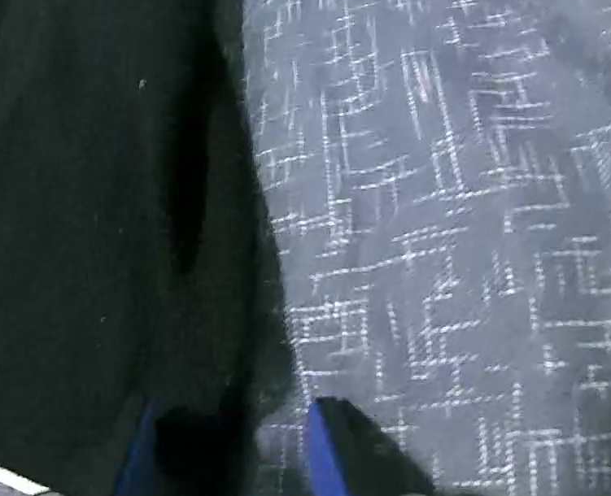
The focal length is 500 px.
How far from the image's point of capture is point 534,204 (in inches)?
4.17

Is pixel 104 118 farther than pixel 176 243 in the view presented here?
Yes

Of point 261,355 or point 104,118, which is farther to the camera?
point 104,118

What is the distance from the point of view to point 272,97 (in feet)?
0.532

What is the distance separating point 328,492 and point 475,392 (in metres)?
0.038

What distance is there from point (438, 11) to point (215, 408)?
5.27 inches

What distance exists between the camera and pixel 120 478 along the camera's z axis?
0.256ft

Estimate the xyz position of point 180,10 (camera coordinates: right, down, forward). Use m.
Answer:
(-0.049, -0.101, 0.189)

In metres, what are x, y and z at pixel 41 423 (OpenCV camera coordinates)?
(-0.093, 0.062, 0.152)

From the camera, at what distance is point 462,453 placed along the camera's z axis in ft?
0.318

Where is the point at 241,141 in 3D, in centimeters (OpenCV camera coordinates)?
(-2.0, -3.5, 16.0)

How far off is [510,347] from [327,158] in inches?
2.82

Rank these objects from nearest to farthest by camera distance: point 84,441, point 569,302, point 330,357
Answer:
point 569,302
point 330,357
point 84,441

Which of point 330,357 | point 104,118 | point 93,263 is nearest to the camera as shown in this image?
point 330,357

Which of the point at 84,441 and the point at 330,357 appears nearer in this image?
the point at 330,357

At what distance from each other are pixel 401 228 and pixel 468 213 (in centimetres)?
1.7

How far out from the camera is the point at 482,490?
3.63 inches

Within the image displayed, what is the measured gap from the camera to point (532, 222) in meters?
0.105

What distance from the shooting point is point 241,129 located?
16.3 cm

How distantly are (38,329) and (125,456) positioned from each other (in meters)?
0.106

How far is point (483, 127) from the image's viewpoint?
0.390 feet

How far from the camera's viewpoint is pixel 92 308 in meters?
0.158

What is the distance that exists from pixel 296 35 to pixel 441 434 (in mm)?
138
